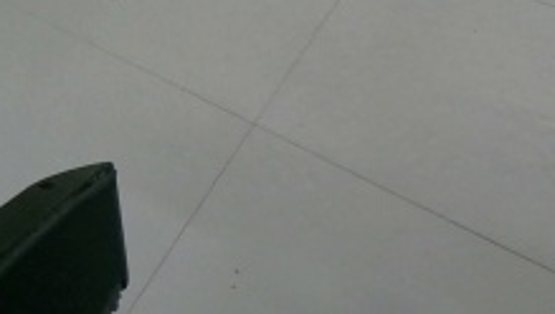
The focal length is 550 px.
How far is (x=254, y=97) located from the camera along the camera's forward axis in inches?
7.99

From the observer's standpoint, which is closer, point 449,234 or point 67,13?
point 449,234

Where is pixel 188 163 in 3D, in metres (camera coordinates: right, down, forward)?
(-0.030, 0.002, 0.197)

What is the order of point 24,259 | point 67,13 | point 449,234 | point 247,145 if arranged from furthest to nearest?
1. point 67,13
2. point 247,145
3. point 449,234
4. point 24,259

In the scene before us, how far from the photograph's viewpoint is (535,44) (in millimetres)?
191

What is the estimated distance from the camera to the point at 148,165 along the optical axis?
0.199 metres

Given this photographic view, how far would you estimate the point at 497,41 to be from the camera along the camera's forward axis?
0.194m

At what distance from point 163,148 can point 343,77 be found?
0.069 metres

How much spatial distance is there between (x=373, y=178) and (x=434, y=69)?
4.7cm

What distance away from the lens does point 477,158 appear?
178 mm

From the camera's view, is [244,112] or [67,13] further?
[67,13]

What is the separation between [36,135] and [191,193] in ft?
0.215

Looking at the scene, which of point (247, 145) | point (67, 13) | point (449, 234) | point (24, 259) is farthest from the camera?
point (67, 13)

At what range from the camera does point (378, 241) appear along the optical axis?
174 millimetres

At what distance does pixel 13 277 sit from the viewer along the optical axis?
67 millimetres

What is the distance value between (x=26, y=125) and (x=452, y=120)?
156mm

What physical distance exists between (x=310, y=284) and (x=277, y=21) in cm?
10.2

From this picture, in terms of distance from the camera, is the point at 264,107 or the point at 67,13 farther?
the point at 67,13

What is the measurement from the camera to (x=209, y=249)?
0.183m

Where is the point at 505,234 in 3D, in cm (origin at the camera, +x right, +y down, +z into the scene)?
(7.2, 2.4, 16.7)

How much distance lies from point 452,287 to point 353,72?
0.274 ft

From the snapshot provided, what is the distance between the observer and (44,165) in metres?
0.207

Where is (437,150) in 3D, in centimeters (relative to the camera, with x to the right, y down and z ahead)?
(5.4, -0.2, 18.2)
